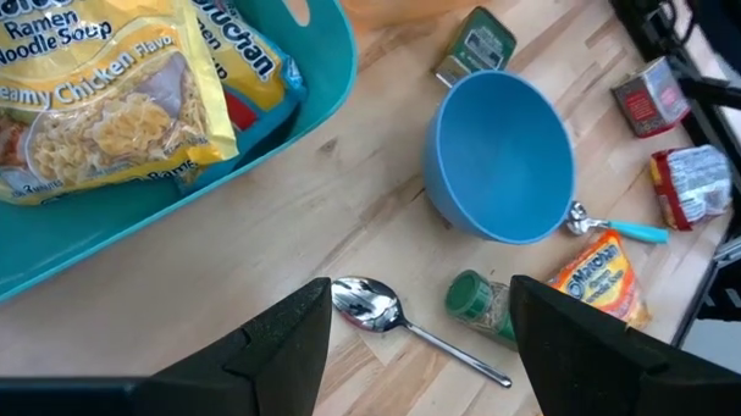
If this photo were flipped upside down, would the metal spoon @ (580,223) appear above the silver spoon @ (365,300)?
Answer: no
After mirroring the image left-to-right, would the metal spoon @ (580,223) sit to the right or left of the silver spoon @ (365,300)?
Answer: left
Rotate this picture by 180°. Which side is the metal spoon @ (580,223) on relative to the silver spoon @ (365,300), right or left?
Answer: left
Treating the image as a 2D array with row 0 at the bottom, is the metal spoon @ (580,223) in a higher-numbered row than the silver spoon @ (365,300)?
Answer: yes
